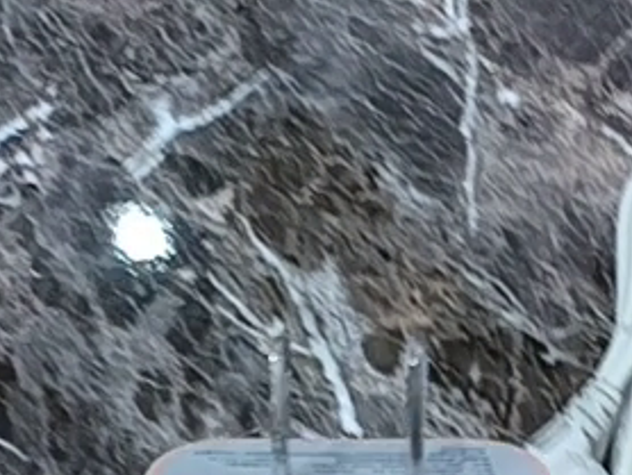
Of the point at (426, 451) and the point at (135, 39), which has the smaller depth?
the point at (426, 451)
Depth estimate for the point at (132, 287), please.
roughly 0.287 meters
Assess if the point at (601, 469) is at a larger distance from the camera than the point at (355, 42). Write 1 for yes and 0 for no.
0
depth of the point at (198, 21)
roughly 0.329 meters
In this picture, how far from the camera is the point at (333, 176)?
roughly 0.299 meters
